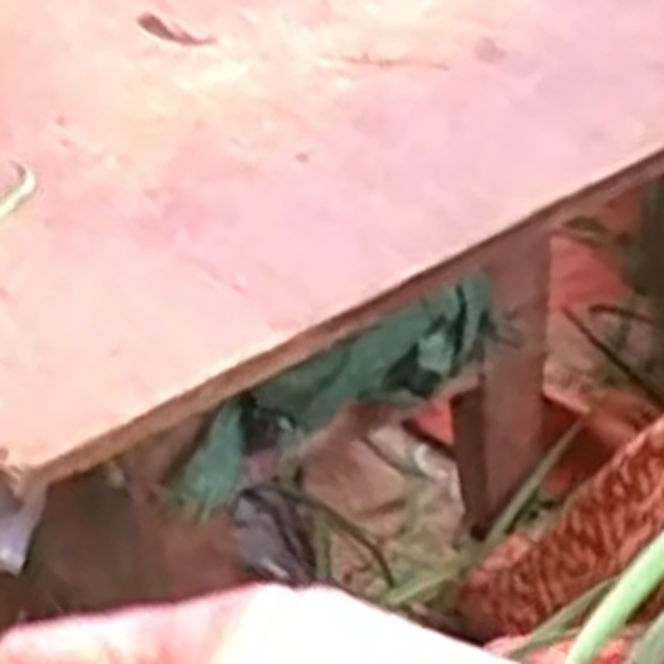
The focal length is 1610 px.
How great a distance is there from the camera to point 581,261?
1083mm

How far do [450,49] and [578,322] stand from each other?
0.416m

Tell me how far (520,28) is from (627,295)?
1.363 ft

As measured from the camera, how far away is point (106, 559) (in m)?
0.943

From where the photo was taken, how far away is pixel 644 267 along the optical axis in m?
1.114

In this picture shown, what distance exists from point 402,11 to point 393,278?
15.2cm

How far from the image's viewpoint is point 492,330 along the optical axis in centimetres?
78.7

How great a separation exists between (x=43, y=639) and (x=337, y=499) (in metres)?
0.666

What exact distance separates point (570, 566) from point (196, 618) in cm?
39.9

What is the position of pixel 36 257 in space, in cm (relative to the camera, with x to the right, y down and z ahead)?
(-10.6, -2.7, 58.1)

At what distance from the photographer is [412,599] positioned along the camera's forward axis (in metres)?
0.900

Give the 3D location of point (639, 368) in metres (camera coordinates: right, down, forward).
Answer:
(0.199, 0.024, 1.033)

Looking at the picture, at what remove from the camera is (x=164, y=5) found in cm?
68.0

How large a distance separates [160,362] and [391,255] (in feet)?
0.302

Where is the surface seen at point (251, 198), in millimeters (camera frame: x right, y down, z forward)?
(-30, -50, 598)

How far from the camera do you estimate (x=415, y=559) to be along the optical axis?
0.917 meters

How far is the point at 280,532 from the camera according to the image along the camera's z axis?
0.941 metres

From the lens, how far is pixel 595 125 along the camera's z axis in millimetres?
621
